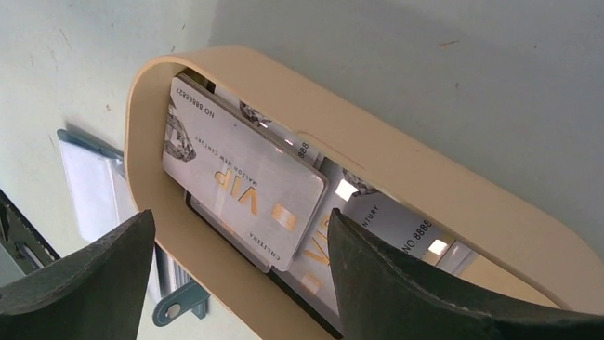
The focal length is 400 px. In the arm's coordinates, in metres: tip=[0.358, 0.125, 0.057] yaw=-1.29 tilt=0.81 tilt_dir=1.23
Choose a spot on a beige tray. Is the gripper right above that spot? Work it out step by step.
Beige tray: pixel (529, 244)
Spot straight below the gripper: (270, 201)
Gap right in the image ≈ 0.085 m
Gap up in the image ≈ 0.019 m (measured in the arm's xy plane; from this camera angle, the point appears below the landing spot)
Image right, in the arm's axes = (cos(yaw), sin(yaw)) = (cos(-1.29), sin(-1.29)) = (0.277, -0.961)
Image up, in the arm's axes = (-sin(yaw), cos(yaw)) = (0.961, 0.277)
Move = gap right × image right + gap up × image up = 0.085 × (0.277, -0.961) + 0.019 × (0.961, 0.277) = (0.042, -0.076) m
Target = tip + move = (0.358, 0.125) + (0.042, -0.076) = (0.400, 0.049) m
Length of the move = √(0.042² + (-0.076)²) = 0.087 m
Lined up (within 0.02 m)? 0.087 ≥ 0.02, so no
